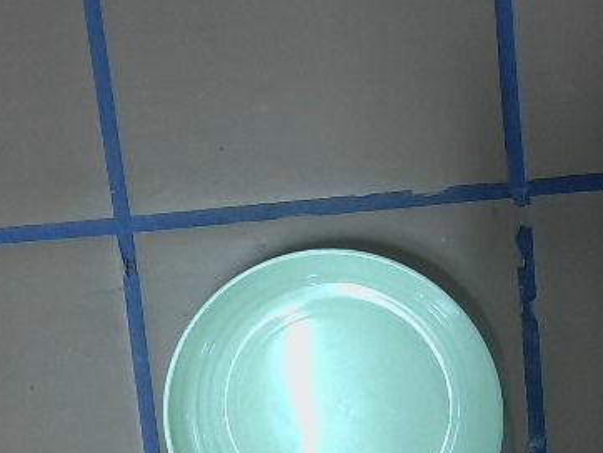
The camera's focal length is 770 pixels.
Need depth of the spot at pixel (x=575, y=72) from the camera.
17.5 in
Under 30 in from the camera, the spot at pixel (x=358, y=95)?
yes
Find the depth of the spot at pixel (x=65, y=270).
19.7 in
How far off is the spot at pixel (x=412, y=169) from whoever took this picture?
18.2 in
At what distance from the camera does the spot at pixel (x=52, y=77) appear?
19.4 in
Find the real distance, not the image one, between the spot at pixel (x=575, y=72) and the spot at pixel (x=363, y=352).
8.3 in
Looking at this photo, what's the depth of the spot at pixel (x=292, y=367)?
18.8 in
